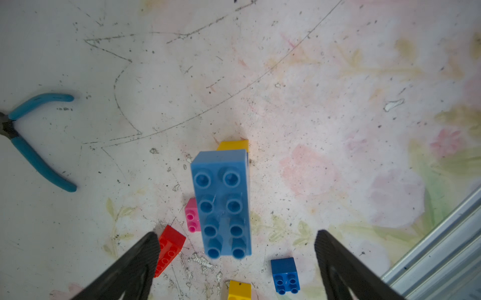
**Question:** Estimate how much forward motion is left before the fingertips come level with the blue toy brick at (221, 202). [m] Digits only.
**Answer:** 0.012

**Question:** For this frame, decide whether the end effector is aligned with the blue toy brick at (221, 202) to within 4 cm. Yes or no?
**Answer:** yes

